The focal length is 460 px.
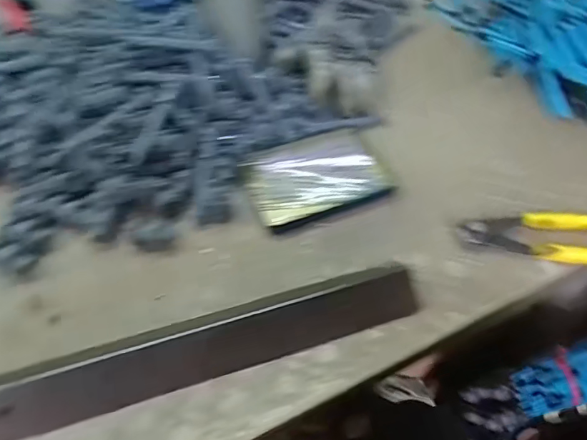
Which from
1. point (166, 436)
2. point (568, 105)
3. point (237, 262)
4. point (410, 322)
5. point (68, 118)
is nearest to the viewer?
point (166, 436)

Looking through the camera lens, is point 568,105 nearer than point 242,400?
No

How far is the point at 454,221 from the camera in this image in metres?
0.393

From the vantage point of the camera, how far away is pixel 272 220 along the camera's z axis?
40.3 cm

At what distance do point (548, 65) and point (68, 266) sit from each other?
526 millimetres

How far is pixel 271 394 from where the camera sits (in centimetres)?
30.8

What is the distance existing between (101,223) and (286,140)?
7.14 inches

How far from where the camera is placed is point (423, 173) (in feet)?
1.411

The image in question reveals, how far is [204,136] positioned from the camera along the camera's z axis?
428mm

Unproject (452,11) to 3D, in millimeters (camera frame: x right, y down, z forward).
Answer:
(228, -299, 648)

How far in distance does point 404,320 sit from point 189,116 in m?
0.264

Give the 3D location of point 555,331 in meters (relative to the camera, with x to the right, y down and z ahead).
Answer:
(0.506, 0.215, 0.867)

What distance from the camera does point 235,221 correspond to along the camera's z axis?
0.401 meters

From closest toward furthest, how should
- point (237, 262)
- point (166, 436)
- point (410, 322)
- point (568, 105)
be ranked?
1. point (166, 436)
2. point (410, 322)
3. point (237, 262)
4. point (568, 105)

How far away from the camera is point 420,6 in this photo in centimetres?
64.2

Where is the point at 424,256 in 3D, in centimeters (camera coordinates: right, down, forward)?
(10.8, 3.0, 37.4)

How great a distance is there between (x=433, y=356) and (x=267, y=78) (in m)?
0.681

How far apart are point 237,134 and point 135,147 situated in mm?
92

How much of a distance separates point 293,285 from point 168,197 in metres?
0.134

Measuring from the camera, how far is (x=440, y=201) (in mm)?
409

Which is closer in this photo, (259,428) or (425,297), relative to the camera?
(259,428)

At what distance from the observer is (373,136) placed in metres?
0.464
